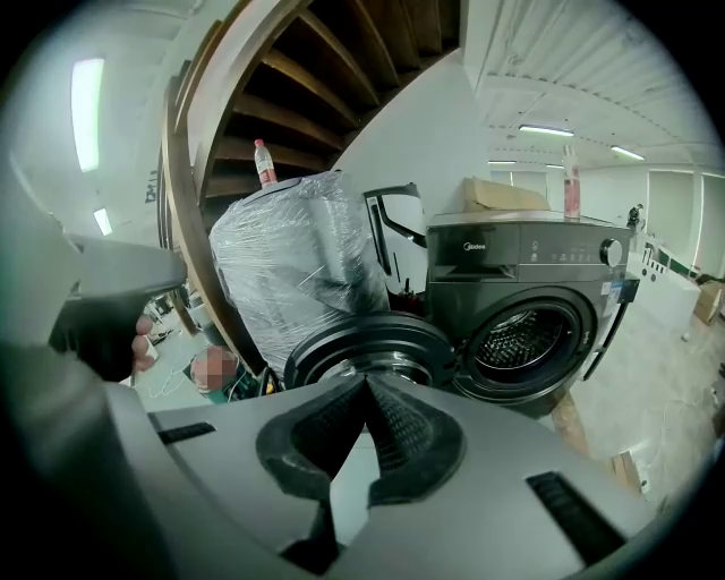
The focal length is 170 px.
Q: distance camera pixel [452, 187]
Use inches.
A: 53.7 inches
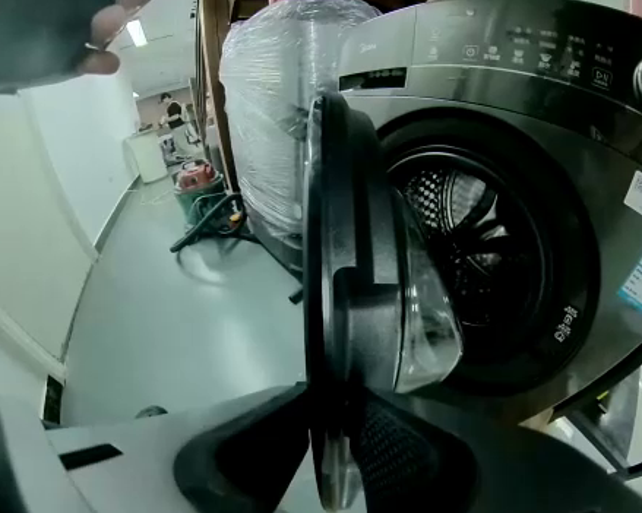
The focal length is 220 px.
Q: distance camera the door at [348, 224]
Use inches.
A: 4.0 inches
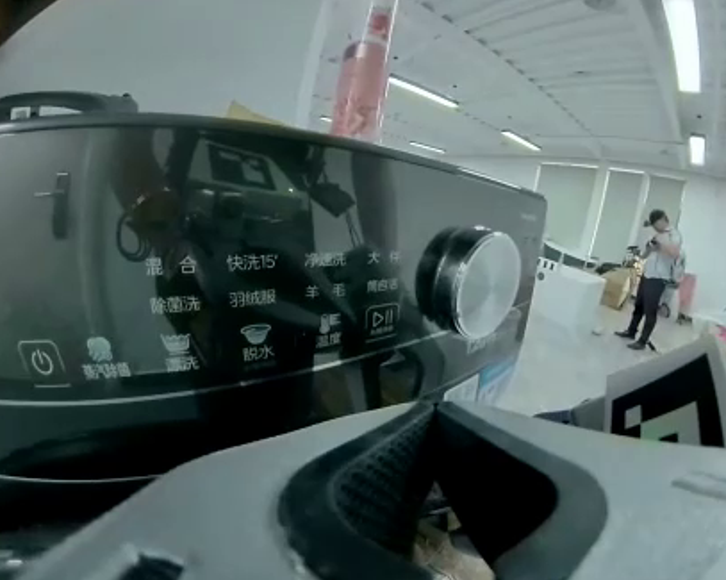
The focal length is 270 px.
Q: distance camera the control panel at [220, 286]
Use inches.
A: 3.6 inches
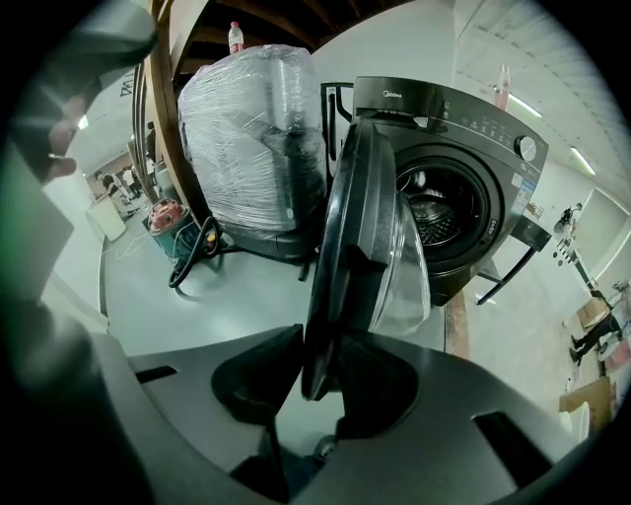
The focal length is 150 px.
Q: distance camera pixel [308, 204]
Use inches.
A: 30.4 inches
